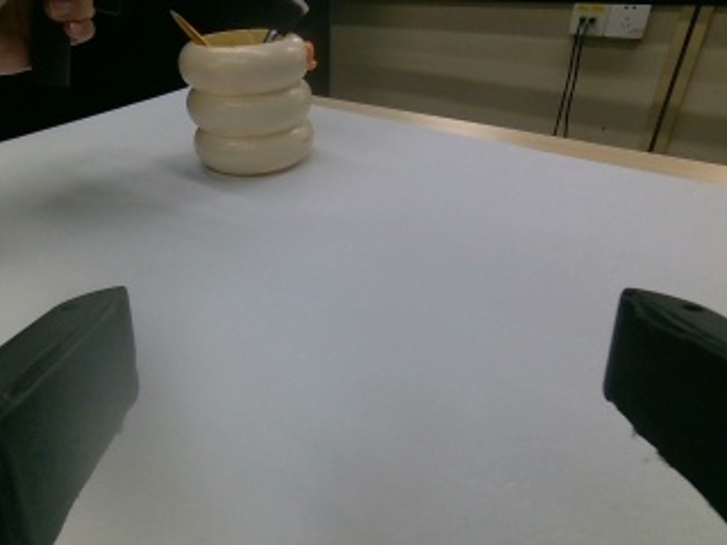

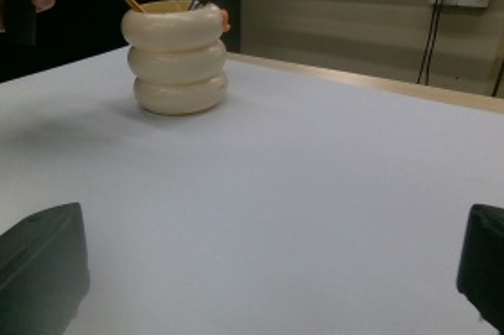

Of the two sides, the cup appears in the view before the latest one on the left.
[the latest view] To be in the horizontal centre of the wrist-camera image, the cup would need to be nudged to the right.
